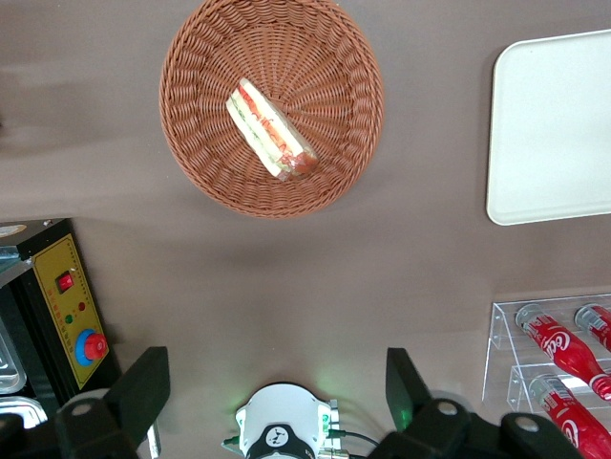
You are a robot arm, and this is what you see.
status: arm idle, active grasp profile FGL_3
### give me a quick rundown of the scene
A wrapped sandwich sits in a round wicker basket on a grey-brown surface, with an empty white tray to the right. Red bottles lie in a clear holder at lower right, and a black machine with a yellow control panel is at lower left. The gripper shows along the bottom edge.

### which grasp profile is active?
FGL_3

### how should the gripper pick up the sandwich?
Gently, around the middle, without squashing it

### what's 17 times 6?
17 times 6 is 102.

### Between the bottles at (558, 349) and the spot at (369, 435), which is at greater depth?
the spot at (369, 435)

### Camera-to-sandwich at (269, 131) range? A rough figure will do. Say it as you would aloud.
forty-five centimetres

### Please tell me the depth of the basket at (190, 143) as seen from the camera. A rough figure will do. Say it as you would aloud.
fifty-two centimetres

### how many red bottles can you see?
Three

